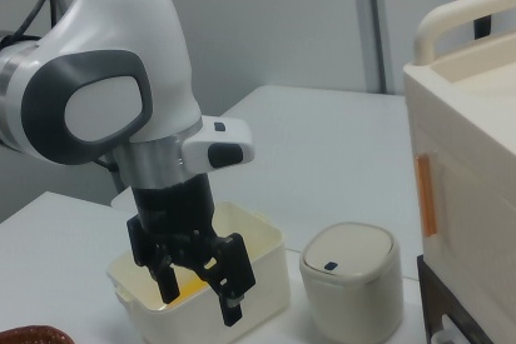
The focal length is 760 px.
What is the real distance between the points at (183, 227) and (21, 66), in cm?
21.2
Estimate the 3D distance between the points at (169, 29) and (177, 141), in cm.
9.7
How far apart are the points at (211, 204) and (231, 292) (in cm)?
8.7
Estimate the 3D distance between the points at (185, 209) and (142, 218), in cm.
4.9
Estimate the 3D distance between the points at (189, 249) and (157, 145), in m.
0.124
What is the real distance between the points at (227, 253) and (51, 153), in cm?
19.7
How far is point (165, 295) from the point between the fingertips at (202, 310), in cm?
4.6
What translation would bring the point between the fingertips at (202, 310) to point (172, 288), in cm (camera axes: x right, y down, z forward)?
-3.4, -2.2, 2.1
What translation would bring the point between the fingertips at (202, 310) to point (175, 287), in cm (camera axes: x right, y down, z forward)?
-3.0, -2.3, 2.5
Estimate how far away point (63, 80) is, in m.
0.581
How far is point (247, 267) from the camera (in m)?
0.739
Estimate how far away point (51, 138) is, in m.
0.592
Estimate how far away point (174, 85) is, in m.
0.658
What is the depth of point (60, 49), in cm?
59.5
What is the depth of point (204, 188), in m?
0.723
